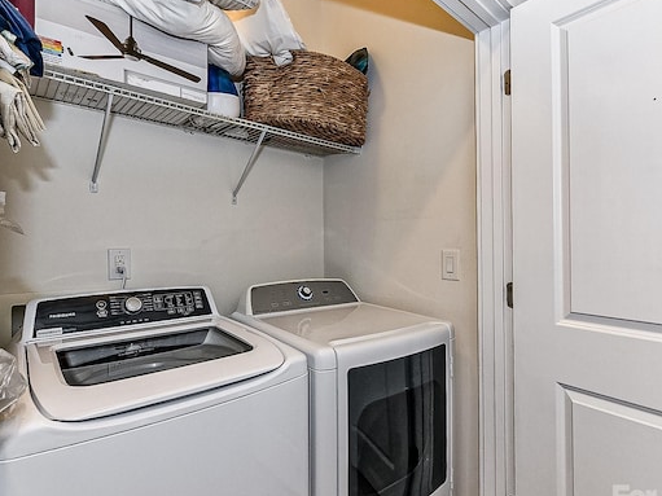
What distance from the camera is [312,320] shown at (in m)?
1.57

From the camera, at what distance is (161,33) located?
1.39m

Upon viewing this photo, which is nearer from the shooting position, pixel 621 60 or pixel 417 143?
pixel 621 60

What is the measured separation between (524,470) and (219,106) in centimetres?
174

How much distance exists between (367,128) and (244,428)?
1.55 metres

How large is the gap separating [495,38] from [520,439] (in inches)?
56.4

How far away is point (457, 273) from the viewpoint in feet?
5.29

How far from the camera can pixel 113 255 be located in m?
1.57

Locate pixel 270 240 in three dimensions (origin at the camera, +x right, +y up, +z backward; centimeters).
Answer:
(-32, 4, -203)

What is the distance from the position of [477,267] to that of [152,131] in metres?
1.48

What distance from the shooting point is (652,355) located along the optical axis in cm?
103

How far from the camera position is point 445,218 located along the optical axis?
5.48 ft

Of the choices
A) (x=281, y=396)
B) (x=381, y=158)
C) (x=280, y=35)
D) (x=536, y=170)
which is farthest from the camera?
(x=381, y=158)

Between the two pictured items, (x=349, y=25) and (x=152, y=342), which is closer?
(x=152, y=342)

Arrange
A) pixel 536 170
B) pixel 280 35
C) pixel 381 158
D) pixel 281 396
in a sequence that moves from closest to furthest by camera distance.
pixel 281 396 → pixel 536 170 → pixel 280 35 → pixel 381 158

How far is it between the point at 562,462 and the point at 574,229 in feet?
2.41

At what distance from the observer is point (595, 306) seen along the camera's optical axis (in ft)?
3.72

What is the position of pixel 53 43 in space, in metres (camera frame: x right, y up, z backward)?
(-0.85, 0.62, -1.18)

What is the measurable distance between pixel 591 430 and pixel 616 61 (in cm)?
107

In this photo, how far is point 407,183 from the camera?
71.5 inches

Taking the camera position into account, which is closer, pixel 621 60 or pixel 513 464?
pixel 621 60

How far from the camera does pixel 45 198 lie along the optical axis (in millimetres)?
1442

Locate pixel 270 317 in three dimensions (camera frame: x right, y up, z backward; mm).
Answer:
(-256, -294, -1620)
